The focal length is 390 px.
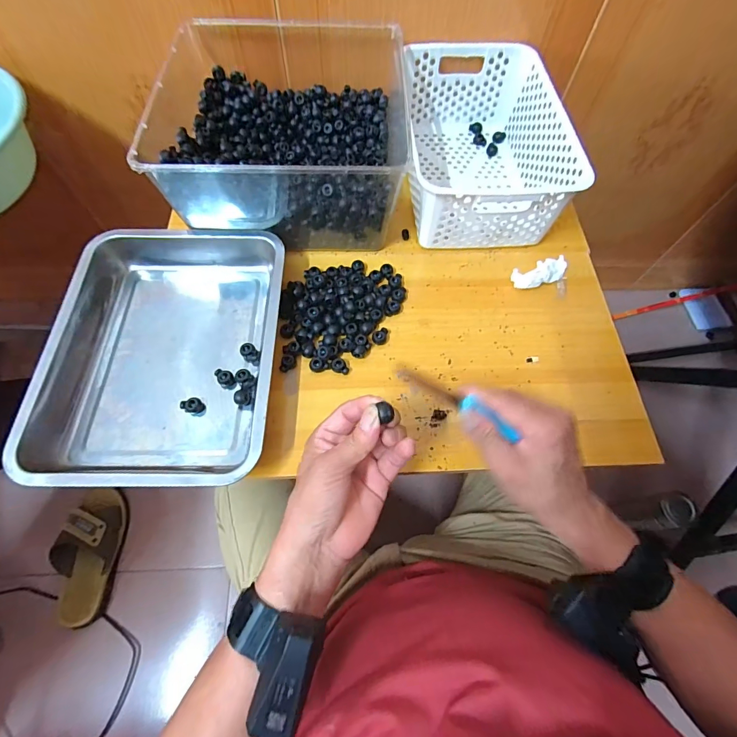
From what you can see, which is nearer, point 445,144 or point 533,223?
point 533,223

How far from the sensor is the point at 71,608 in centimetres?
74.0

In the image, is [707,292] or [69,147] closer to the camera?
[69,147]

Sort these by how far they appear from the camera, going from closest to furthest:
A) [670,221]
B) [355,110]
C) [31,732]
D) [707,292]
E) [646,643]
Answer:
1. [646,643]
2. [355,110]
3. [31,732]
4. [670,221]
5. [707,292]

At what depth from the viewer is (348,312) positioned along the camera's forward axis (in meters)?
0.478

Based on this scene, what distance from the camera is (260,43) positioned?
56.9cm

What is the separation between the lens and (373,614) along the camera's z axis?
0.340m

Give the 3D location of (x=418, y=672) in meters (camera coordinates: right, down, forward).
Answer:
(0.034, 0.210, 0.269)

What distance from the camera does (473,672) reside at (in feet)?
0.862

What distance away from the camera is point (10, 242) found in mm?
1118

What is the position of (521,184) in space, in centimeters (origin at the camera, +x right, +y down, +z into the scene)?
(23.1, -27.8, 59.1)

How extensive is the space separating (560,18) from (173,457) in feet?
2.516

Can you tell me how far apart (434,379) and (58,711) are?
89.3 centimetres

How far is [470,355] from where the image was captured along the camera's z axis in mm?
476

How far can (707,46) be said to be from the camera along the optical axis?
57.9cm

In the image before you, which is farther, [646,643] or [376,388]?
[376,388]

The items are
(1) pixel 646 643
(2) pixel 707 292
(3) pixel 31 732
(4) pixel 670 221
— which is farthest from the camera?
(2) pixel 707 292

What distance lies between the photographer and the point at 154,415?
44.0 cm

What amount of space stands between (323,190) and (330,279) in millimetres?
113

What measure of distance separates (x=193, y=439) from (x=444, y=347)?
307 millimetres

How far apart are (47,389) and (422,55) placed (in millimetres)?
658

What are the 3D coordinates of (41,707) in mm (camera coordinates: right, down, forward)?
(-586, 608, 701)

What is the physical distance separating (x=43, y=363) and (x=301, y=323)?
276 mm
